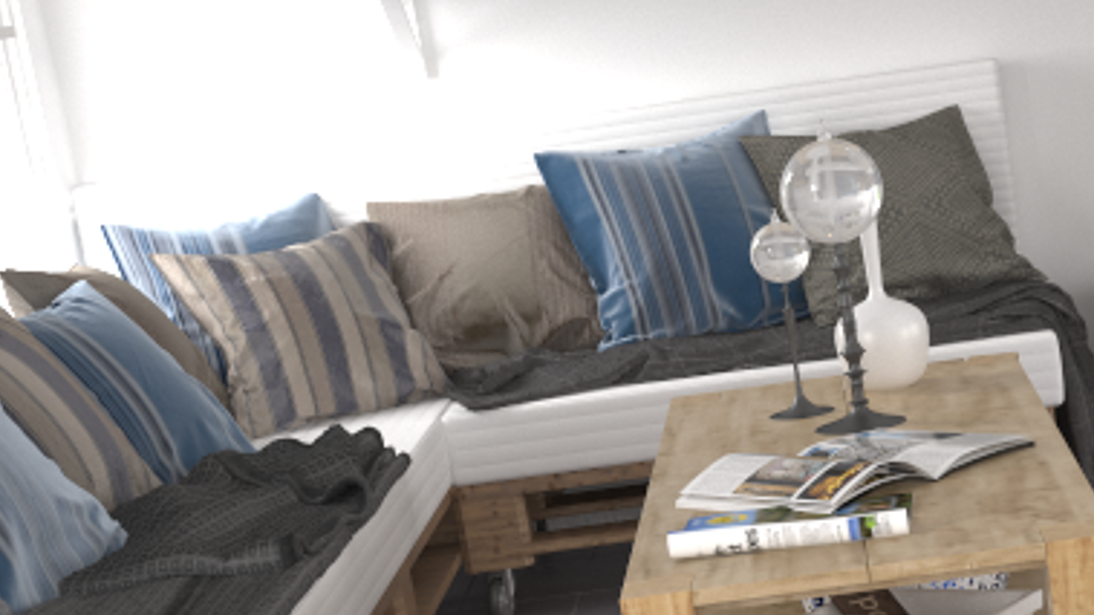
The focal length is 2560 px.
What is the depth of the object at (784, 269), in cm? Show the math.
Endpoints: (774, 213), (801, 419)
True size ≈ 33.3 cm
Size in pixels = √((801 − 774)² + (419 − 213)²) = 208 px
Distance = focal length × true size ÷ size in pixels = 2560 × 33.3 ÷ 208 = 409.8 cm
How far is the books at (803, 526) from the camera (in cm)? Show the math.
Endpoints: (667, 540), (908, 515)
True size ≈ 31.1 cm
Size in pixels = √((908 − 667)² + (540 − 515)²) = 242 px
Distance = focal length × true size ÷ size in pixels = 2560 × 31.1 ÷ 242 = 329.0 cm
